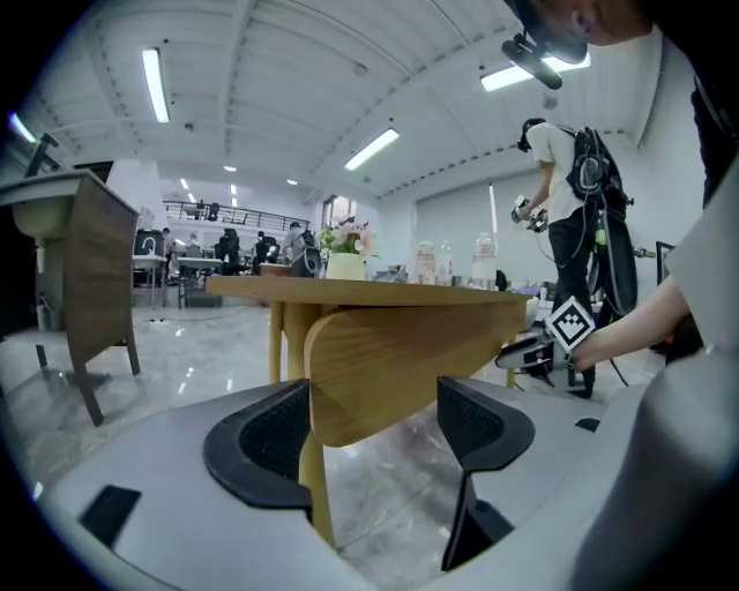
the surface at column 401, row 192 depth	13.0 feet.
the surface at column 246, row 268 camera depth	11.0 feet.
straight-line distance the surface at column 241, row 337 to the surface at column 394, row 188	14.2 feet.
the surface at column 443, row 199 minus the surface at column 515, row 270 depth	3.1 feet.
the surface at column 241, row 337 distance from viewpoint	4.0 feet.
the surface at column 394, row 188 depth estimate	12.9 feet.
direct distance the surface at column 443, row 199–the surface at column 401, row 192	3.7 feet.
